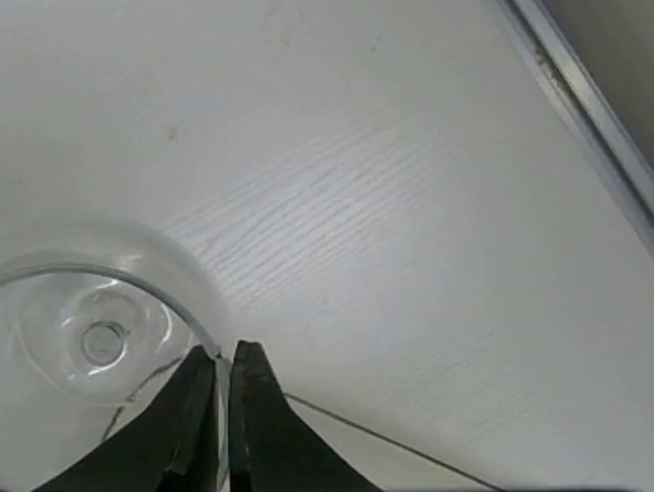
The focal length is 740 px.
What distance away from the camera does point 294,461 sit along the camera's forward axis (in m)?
0.085

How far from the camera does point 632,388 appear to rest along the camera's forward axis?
399 millimetres

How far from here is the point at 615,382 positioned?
39.9cm

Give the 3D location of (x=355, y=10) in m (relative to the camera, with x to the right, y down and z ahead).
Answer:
(0.015, -0.131, 0.416)

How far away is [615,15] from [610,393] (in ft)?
0.649

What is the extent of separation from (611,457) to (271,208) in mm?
218

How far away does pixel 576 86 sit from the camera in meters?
0.426

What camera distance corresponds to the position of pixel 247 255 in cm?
39.0

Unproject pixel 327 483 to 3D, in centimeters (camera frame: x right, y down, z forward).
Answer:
(0.0, 2.5, 7.7)

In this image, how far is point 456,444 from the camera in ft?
1.253

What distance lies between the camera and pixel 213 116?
1.311ft

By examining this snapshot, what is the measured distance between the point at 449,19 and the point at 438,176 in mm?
90

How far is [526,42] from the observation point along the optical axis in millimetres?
429

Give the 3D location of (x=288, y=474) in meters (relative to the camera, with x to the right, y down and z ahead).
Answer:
(-0.004, 0.025, 0.081)

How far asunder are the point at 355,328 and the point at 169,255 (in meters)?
0.106

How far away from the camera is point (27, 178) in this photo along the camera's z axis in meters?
0.385

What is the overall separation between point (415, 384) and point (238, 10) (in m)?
0.225

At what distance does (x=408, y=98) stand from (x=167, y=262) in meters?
0.158
